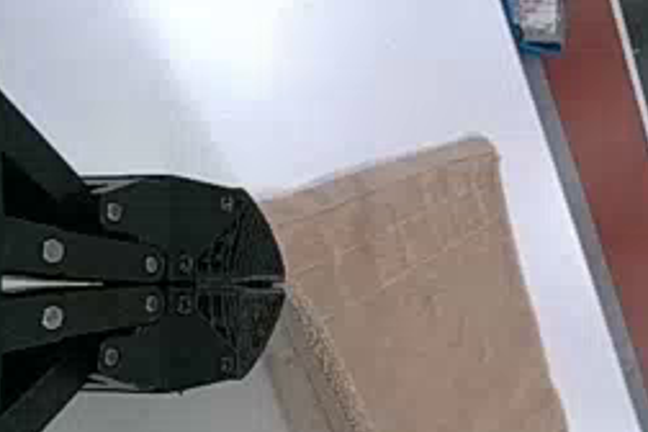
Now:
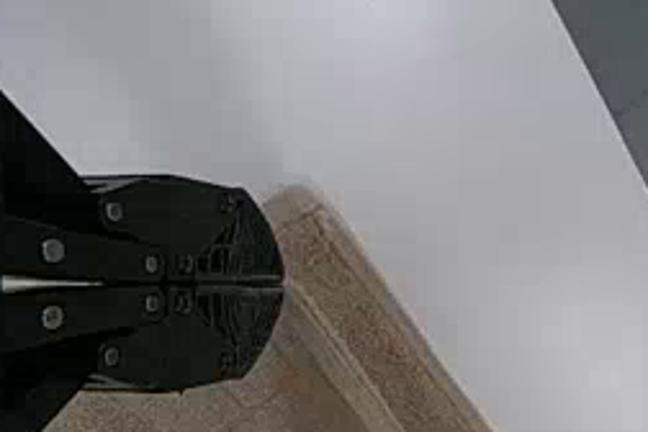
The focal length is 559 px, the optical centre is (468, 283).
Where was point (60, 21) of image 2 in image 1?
out of view
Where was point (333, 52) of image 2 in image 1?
[389, 43]
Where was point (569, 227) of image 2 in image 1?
[519, 208]
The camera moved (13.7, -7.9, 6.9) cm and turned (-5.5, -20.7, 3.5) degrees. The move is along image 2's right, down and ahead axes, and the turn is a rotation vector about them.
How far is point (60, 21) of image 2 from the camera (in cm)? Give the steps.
In image 1: out of view, so can't triangulate
Estimated depth ≈ 22.7 cm
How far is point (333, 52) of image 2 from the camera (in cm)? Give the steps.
In image 1: (389, 43)
Lens distortion: small
Without the rotation = (389, 43) rotated by (5.5, 20.7, -3.5) degrees = (577, -27)
Shift in x = 577 - 333 = 244 px
Pixels from centre = 577 - 468 = 109 px
Depth = (focal length · move right - pixels from centre · move ahead) / shift = (559 · 13.7 - 109 · 6.9) / 244 = (7658.3 - 752.1) / 244 = 6906.2 / 244 = 28.3 cm
